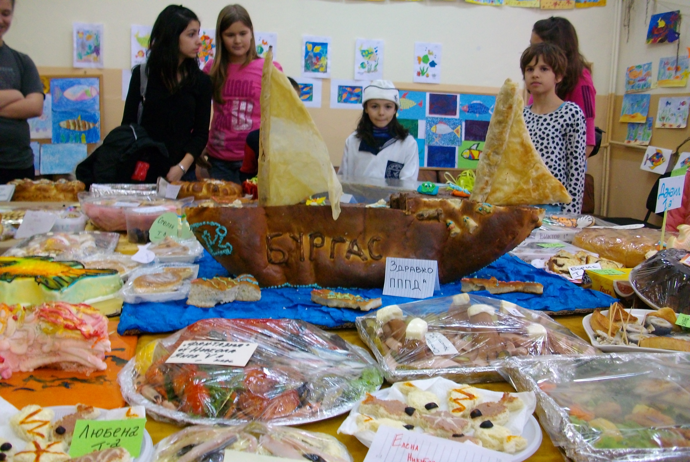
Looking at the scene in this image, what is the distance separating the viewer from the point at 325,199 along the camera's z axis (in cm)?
206

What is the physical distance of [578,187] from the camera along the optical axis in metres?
3.48

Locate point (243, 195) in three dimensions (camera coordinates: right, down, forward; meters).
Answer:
(-0.68, -0.24, 3.46)

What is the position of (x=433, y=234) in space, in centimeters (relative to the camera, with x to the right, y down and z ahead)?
(35, 1, 203)

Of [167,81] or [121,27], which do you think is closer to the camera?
[167,81]

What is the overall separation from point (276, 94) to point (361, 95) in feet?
12.9

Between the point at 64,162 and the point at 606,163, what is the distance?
6.16 m

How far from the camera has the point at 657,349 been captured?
4.69 ft

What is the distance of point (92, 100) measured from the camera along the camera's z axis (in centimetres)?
515

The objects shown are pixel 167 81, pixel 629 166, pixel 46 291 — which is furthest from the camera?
pixel 629 166

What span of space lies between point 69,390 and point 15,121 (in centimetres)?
298

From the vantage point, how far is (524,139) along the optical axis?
217 centimetres

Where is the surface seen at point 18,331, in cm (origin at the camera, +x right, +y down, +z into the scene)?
(-85, 26, 135)

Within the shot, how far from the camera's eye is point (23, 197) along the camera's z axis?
11.2ft

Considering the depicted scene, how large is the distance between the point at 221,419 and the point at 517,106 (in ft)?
5.49

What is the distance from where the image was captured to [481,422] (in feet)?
3.51

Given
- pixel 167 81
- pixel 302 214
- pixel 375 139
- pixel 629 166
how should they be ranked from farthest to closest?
pixel 629 166
pixel 375 139
pixel 167 81
pixel 302 214

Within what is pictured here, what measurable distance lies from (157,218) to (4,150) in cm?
181

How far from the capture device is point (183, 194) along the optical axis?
3.37m

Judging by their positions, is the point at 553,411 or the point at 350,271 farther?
the point at 350,271

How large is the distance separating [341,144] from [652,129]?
3416 mm

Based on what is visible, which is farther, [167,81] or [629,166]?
[629,166]

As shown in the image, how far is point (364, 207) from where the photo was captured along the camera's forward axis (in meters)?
2.00
